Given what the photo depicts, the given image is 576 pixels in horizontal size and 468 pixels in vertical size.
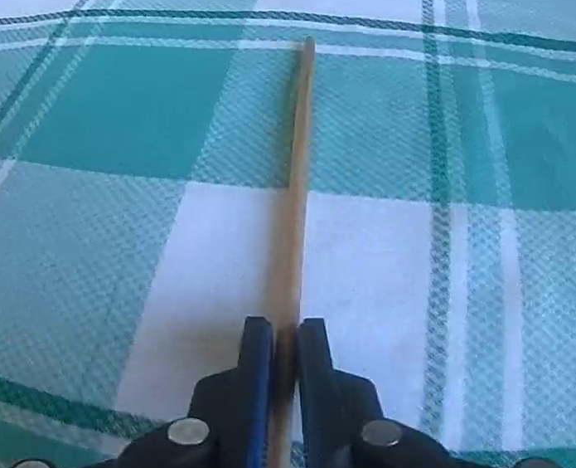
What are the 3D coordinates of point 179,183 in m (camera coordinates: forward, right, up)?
(0.158, -0.034, 0.016)

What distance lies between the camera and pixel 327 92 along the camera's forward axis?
0.180 m

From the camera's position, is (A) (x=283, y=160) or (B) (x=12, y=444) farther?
(A) (x=283, y=160)

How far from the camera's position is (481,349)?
0.126 metres

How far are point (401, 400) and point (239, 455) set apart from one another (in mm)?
58

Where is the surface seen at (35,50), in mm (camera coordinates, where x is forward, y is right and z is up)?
(204, -117, 83)

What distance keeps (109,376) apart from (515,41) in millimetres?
203

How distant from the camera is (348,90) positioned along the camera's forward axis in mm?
180

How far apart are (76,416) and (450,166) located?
0.439 feet

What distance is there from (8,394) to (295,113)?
12.9cm

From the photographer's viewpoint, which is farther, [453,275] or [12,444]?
[453,275]

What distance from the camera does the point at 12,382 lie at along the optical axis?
0.399 ft

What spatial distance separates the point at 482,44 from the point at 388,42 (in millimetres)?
42

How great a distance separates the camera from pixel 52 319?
133mm

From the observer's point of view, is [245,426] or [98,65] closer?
[245,426]

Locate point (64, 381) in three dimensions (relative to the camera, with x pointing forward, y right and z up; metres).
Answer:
(0.123, -0.059, -0.040)

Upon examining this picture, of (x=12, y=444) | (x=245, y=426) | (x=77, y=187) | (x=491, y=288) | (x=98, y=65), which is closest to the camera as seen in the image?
(x=245, y=426)

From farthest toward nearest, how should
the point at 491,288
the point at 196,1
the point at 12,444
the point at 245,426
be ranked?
the point at 196,1 → the point at 491,288 → the point at 12,444 → the point at 245,426

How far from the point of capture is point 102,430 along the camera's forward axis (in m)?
0.116

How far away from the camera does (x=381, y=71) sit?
0.186 metres

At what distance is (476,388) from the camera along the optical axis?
0.394ft

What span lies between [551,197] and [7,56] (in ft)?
0.779

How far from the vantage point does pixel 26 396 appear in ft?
0.393
